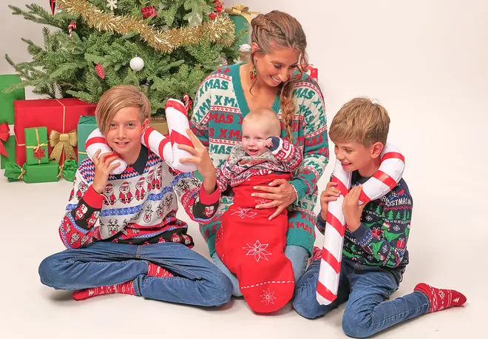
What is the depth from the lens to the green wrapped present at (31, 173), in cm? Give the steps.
Opposite edges: (4, 173), (59, 171)
Real size parallel to the image plane ≈ 35.0 cm
Size in the image = √((59 - 4)² + (173 - 171)²) = 55 px
Focal length ≈ 740 px
Depth = focal length × real size / size in the image = 740 × 35.0 / 55 = 470.9 cm
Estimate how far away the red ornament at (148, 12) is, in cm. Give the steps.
Opposite edges: (141, 13), (156, 10)
Real size parallel to the image plane ≈ 9.7 cm
Size in the image = √((156 - 141)² + (13 - 10)²) = 15 px
Depth = focal length × real size / size in the image = 740 × 9.7 / 15 = 478.5 cm
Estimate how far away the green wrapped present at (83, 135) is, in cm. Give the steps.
Opposite edges: (81, 115), (81, 162)
Real size parallel to the image plane ≈ 29.0 cm
Size in the image = 162 - 115 = 47 px
Depth = focal length × real size / size in the image = 740 × 29.0 / 47 = 456.6 cm
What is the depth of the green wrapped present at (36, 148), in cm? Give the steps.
Opposite edges: (35, 127), (37, 164)
Real size parallel to the image plane ≈ 23.5 cm
Size in the image = √((37 - 35)² + (164 - 127)²) = 37 px
Depth = focal length × real size / size in the image = 740 × 23.5 / 37 = 470.0 cm
